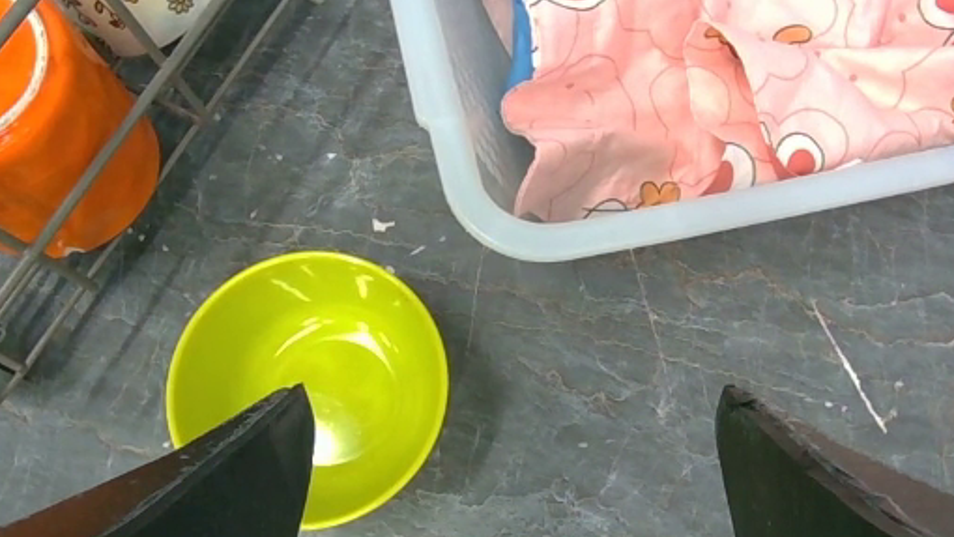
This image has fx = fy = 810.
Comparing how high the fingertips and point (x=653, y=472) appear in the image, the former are higher.
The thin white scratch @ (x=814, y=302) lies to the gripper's right.
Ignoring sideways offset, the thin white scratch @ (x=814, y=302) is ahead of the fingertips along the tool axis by 16.6 cm.
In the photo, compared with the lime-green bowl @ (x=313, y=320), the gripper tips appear lower.
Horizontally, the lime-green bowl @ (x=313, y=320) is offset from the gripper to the left.
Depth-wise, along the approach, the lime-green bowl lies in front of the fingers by 14.7 cm.
